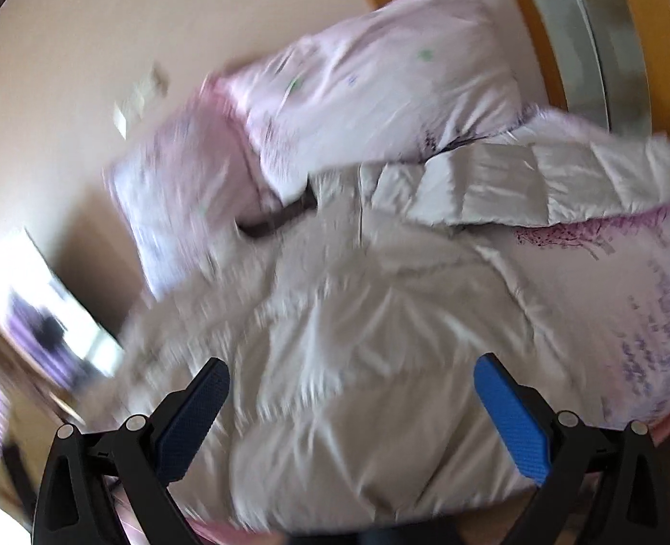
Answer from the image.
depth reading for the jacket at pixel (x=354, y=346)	19.7 centimeters
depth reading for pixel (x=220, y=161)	55.5 centimeters
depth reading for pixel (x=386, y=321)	20.5 centimeters
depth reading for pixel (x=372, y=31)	34.2 centimeters
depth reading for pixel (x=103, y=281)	88.2 centimeters
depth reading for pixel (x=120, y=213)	66.5 centimeters
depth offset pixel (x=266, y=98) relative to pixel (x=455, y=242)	20.5 centimeters
